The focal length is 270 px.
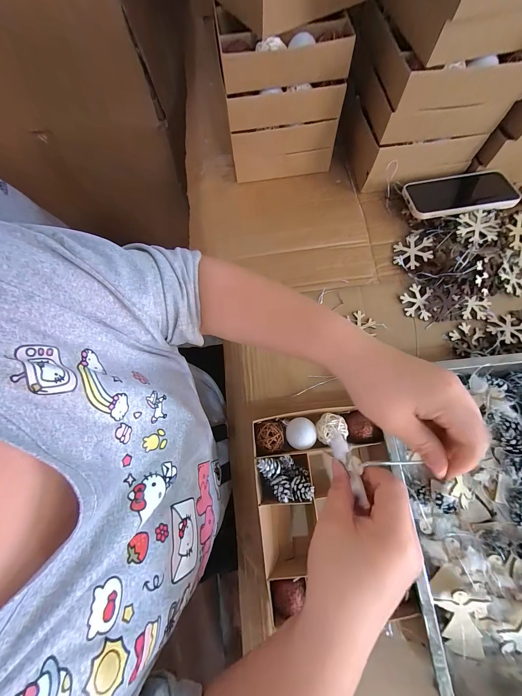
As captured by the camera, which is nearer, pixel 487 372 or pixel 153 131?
pixel 487 372

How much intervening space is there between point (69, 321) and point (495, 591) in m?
0.493

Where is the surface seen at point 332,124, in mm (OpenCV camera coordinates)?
(106, -329, 393)

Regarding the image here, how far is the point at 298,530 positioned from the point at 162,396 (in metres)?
0.239

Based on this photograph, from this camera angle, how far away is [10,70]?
0.637 metres

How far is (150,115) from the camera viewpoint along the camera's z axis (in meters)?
0.644

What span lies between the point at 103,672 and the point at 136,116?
926 millimetres

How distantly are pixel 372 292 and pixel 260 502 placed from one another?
0.332m

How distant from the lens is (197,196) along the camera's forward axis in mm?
491

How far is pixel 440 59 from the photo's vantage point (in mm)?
298

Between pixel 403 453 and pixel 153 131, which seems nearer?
pixel 403 453

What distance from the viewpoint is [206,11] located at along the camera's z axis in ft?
2.082

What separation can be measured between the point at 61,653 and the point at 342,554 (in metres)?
0.171

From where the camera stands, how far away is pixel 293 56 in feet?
1.041

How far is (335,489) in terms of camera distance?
21.6cm

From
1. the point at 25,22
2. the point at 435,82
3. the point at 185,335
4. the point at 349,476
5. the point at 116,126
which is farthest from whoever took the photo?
the point at 116,126

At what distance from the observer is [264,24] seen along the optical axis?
356 millimetres

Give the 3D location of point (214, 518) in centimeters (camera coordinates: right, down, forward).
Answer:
(-5.2, 18.8, 29.3)

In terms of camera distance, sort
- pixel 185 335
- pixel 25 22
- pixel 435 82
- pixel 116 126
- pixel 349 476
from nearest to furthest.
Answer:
1. pixel 349 476
2. pixel 185 335
3. pixel 435 82
4. pixel 25 22
5. pixel 116 126

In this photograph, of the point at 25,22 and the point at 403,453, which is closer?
the point at 403,453

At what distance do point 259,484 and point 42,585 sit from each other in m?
0.204

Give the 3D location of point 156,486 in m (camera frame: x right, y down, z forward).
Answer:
(-0.084, 0.112, 0.214)

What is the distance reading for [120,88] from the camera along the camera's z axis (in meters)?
0.586
